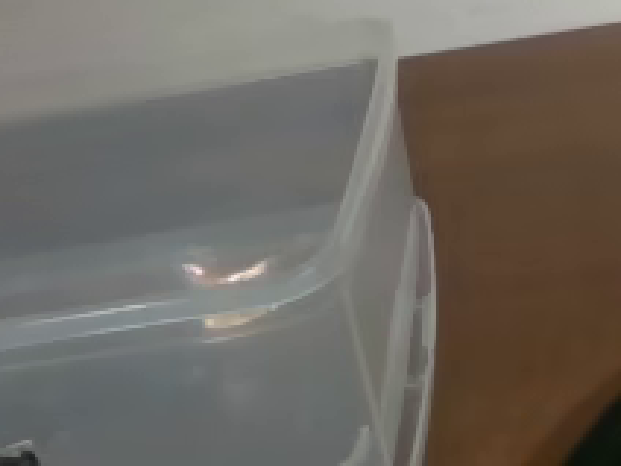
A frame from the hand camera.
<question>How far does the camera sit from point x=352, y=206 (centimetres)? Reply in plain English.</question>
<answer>Seen from the camera, point x=352, y=206 lies at a depth of 27.6 centimetres.</answer>
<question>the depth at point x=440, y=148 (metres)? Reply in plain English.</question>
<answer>The distance from the camera to point x=440, y=148 is 0.513 metres.</answer>
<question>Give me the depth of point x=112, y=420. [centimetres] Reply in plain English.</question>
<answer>Point x=112, y=420 lies at roughly 30.4 centimetres from the camera.</answer>
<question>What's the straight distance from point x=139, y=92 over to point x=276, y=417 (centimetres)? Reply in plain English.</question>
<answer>Point x=276, y=417 lies at a distance from point x=139, y=92 of about 19.7 centimetres.</answer>
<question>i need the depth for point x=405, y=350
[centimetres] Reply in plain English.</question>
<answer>Measured from the camera, point x=405, y=350 is 36.5 centimetres away.</answer>
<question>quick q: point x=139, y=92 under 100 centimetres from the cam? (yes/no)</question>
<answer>yes</answer>
